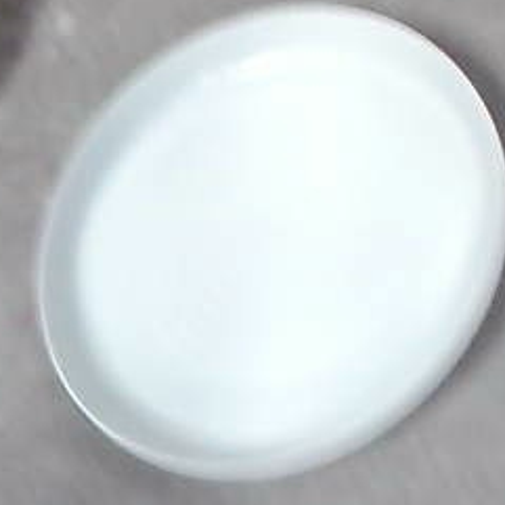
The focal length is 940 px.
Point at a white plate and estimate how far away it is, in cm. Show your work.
Location: (279, 225)
Edge pixels: (95, 419), (451, 64)
Apparent size = sqrt((451 - 95)^2 + (419 - 64)^2) = 503 px
True size: about 18.3 cm
Distance from the camera = focal length * true size / apparent size = 940 * 18.3 / 503 = 34.2 cm
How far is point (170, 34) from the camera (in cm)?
42.2
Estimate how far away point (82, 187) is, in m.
0.398
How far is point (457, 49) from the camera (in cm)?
35.4
